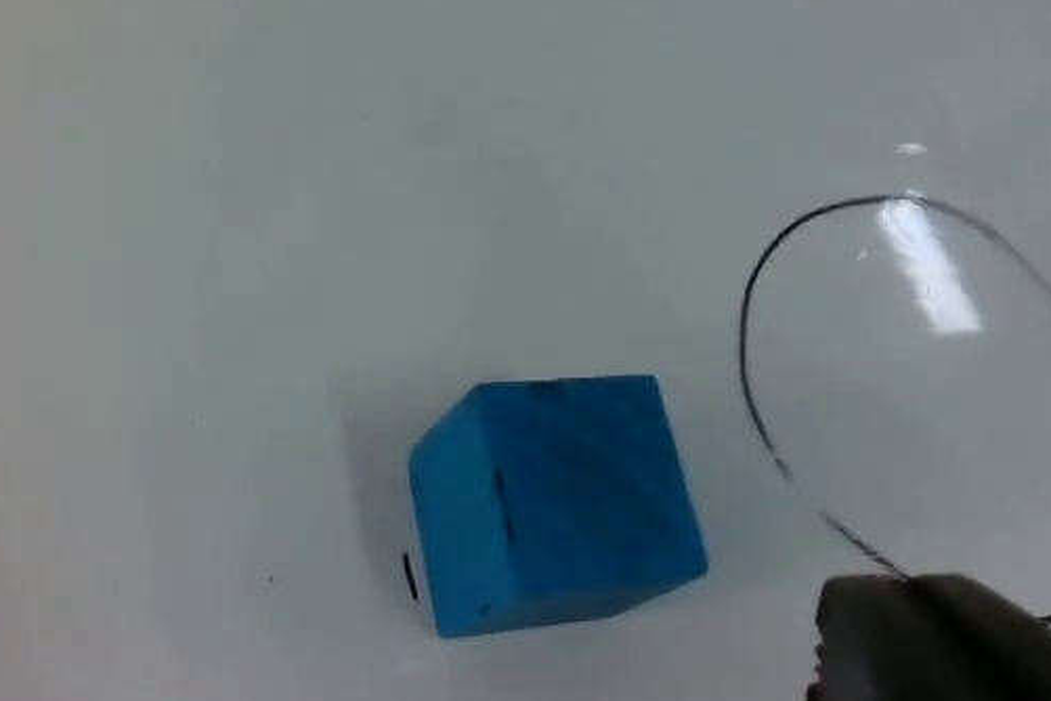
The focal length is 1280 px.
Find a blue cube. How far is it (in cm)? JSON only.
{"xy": [550, 494], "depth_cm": 29.2}
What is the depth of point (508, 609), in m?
0.29
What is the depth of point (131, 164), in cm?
36.1
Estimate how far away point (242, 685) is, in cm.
30.2
